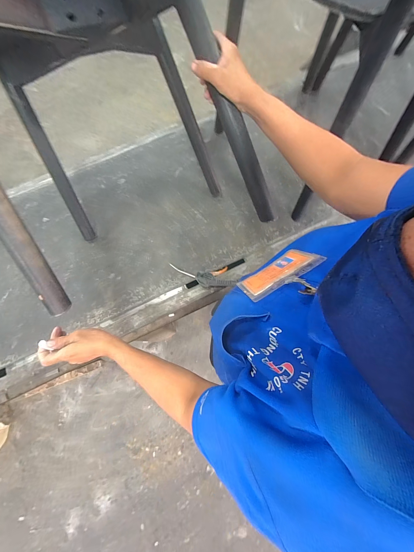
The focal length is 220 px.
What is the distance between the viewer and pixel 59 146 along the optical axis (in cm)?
183.4

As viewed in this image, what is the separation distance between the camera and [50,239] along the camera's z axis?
79.5 centimetres

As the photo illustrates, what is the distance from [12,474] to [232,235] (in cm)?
170.5

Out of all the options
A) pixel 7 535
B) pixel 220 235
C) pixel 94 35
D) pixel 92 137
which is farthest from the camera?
pixel 92 137

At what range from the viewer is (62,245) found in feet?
2.588

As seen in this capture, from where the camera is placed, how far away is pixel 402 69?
92.7 centimetres

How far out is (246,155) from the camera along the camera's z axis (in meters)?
0.439

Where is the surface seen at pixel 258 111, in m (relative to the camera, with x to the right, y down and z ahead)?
(0.085, -0.271, 0.367)

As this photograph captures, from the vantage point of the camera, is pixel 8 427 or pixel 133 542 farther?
pixel 8 427

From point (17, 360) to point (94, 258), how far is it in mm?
377

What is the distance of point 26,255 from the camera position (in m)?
0.359

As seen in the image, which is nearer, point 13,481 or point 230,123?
point 230,123

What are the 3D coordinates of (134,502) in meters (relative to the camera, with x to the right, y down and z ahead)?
(-0.374, 1.167, 1.152)

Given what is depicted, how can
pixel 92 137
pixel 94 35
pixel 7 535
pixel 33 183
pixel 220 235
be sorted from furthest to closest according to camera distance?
pixel 92 137
pixel 7 535
pixel 33 183
pixel 220 235
pixel 94 35

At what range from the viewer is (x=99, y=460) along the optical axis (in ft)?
3.955

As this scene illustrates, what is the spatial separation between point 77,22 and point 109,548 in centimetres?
194.4

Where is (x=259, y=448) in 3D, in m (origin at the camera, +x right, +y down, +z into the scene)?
(0.039, 0.128, 0.166)

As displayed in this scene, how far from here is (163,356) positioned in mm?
1365

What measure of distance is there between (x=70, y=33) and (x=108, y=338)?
526 millimetres

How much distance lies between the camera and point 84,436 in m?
1.247

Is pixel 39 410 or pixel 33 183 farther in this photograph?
pixel 39 410

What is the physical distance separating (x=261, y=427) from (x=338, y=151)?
0.400 metres

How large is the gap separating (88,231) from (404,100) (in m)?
1.322
